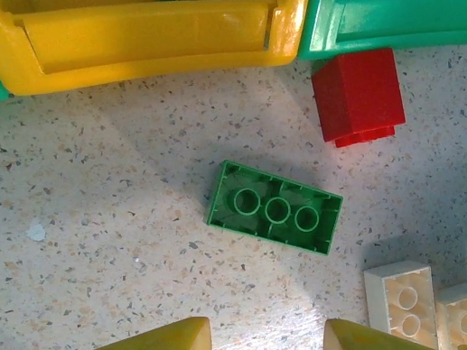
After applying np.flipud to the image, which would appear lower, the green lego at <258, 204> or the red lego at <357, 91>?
the red lego
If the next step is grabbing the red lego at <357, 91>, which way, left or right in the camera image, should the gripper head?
right
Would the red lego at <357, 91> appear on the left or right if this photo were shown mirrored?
left
